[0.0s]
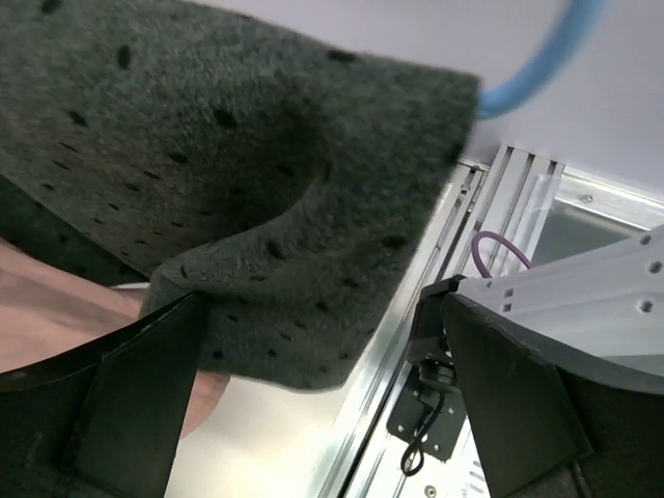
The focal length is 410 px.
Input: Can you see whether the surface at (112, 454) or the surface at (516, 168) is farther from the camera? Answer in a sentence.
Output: Of the pair the surface at (112, 454) and the surface at (516, 168), the one farther out is the surface at (516, 168).
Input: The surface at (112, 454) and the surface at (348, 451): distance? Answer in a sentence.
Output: As the crow flies, the surface at (112, 454) to the surface at (348, 451) is 38.2 centimeters.
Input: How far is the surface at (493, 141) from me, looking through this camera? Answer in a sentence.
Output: The camera is separated from the surface at (493, 141) by 56.5 centimeters.
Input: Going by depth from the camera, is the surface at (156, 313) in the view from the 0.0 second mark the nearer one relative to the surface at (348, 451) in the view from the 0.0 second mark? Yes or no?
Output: Yes.
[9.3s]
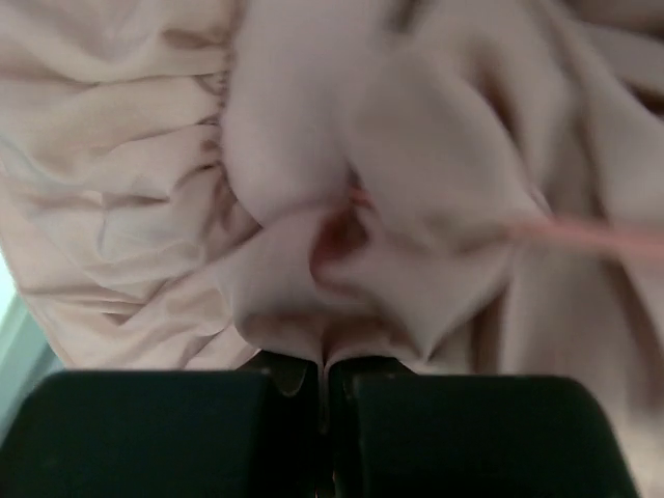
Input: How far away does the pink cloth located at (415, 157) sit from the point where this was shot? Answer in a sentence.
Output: From where the picture was taken, the pink cloth located at (415, 157) is about 12.7 centimeters away.
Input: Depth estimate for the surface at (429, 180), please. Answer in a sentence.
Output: From the viewpoint of this photo, the surface at (429, 180) is 12.5 centimeters away.
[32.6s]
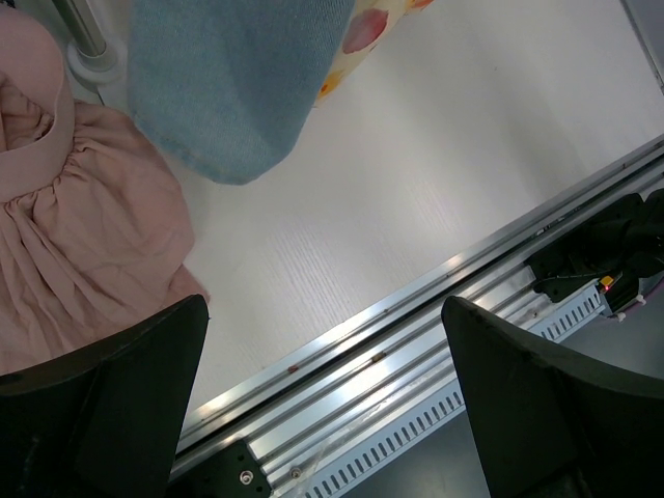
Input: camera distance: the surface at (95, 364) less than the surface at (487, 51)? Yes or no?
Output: Yes.
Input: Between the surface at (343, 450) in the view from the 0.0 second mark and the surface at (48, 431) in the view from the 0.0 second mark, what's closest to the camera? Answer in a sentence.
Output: The nearer to the camera, of the surface at (343, 450) in the view from the 0.0 second mark and the surface at (48, 431) in the view from the 0.0 second mark, is the surface at (48, 431) in the view from the 0.0 second mark.
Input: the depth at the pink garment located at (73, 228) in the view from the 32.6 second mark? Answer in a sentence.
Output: The picture puts the pink garment located at (73, 228) in the view from the 32.6 second mark at a depth of 29.1 centimeters.
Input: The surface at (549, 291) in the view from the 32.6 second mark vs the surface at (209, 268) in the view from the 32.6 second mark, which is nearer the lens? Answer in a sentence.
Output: From the camera's viewpoint, the closer of the surface at (549, 291) in the view from the 32.6 second mark and the surface at (209, 268) in the view from the 32.6 second mark is the surface at (209, 268) in the view from the 32.6 second mark.
